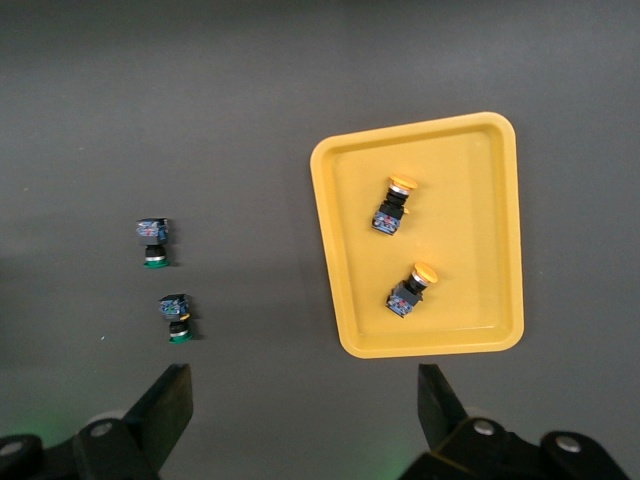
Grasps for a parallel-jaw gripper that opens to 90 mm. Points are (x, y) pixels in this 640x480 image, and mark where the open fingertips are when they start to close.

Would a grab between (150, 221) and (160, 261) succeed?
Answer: No

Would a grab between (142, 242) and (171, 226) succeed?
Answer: Yes

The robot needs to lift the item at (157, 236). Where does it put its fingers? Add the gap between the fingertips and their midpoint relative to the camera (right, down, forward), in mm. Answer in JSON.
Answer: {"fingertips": [[143, 258], [176, 261]], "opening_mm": 61, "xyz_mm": [-269, 30, 638]}

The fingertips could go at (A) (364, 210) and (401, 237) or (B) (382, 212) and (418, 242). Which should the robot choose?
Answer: A

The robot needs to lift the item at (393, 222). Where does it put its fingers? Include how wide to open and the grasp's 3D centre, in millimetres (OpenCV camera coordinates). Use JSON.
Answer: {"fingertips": [[376, 195], [411, 210]], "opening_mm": 54, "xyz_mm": [100, -54, 545]}

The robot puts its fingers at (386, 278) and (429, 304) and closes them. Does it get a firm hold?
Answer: Yes

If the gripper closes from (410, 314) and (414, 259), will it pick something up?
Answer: Yes

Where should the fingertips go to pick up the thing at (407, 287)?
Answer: [[396, 274], [427, 299]]

